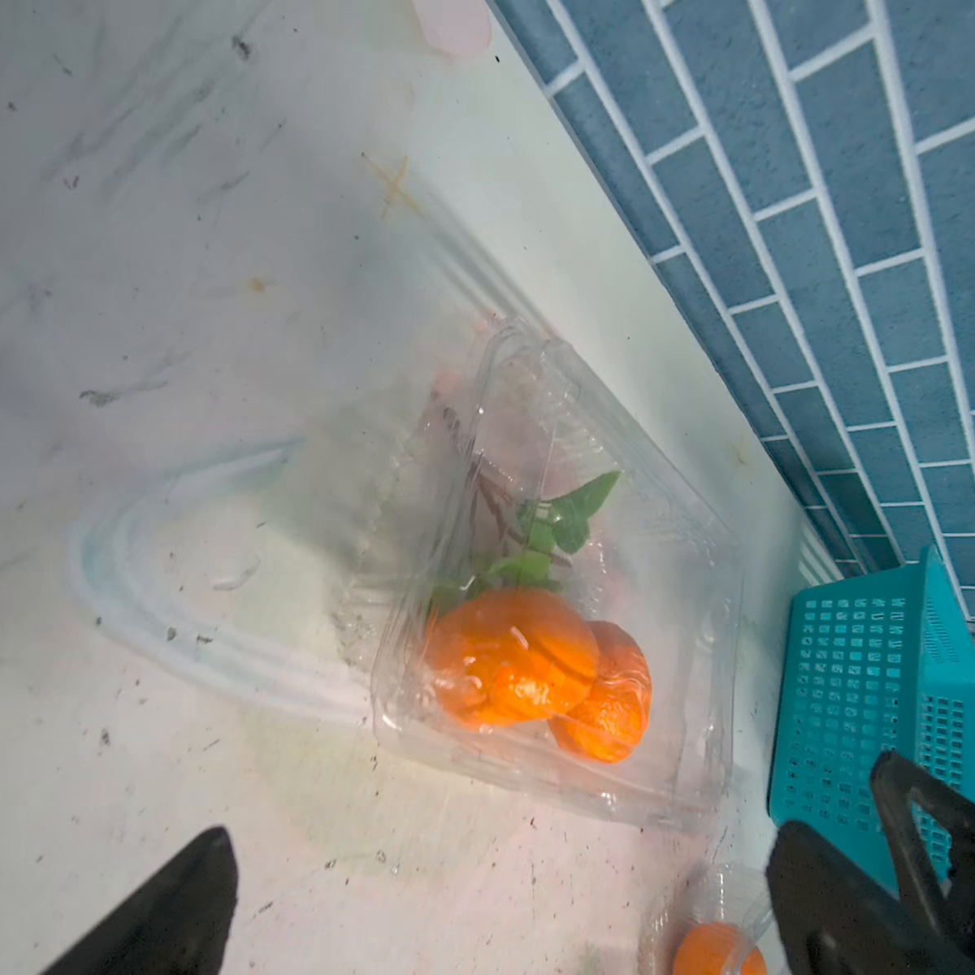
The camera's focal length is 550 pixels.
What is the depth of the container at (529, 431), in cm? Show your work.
Actual size ≈ 20.7 cm
Edge pixels: (498, 784), (639, 427)
Size in the image = √((639 − 498)² + (784 − 427)²) = 384 px
Depth = focal length × actual size ÷ size in the image = 550 × 20.7 ÷ 384 = 29.6 cm
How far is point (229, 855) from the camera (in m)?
0.090
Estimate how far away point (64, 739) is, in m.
0.144
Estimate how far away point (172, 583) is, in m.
0.162
